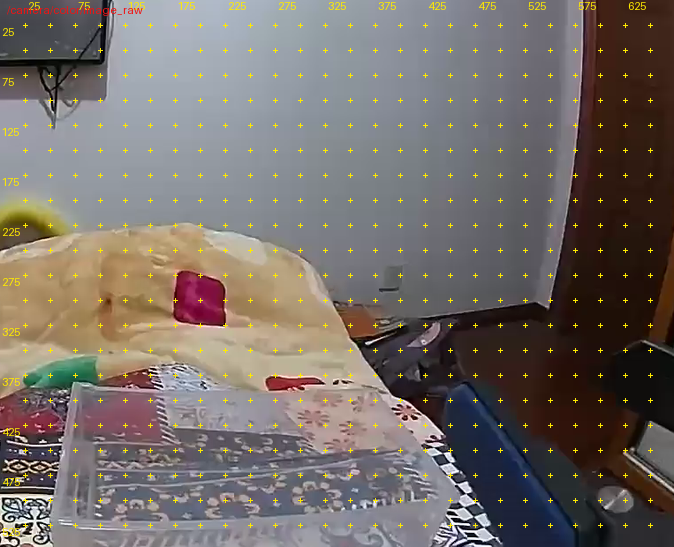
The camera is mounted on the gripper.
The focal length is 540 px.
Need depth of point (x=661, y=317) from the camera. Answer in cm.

Depth: 121.9 centimetres.

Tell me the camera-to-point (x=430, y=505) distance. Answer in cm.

It's 33.3 centimetres away.

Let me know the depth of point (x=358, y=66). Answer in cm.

I'd estimate 172.8 centimetres.

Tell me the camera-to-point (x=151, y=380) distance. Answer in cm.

It's 58.6 centimetres away.

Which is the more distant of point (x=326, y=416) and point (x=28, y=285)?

That would be point (x=28, y=285).

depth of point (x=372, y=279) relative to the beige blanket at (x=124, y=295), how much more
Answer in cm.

About 125.3 centimetres further away.

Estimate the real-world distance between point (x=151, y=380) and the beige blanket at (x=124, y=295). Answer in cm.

Around 23.5 centimetres, point to point.

